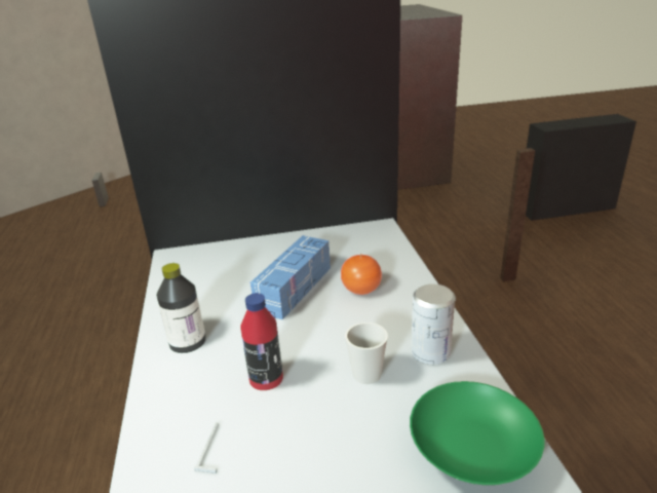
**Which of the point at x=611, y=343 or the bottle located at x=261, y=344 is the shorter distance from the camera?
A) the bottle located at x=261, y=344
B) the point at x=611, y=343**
A

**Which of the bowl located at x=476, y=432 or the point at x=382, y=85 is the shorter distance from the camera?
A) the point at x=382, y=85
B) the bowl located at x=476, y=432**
B

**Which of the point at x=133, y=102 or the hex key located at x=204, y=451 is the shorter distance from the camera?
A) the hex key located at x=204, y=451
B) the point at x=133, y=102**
A

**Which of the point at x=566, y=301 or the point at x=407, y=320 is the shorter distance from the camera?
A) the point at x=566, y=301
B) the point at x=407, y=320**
B

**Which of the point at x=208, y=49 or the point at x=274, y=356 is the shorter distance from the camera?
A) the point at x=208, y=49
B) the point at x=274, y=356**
B

